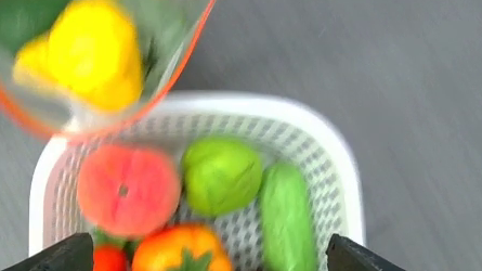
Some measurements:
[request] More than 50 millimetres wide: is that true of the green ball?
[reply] Yes
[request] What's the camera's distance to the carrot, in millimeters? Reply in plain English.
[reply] That's 337 millimetres.
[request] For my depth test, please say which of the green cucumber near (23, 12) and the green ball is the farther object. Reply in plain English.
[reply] It's the green ball.
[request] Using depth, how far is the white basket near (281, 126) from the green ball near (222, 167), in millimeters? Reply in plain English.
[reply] 56 millimetres or so.
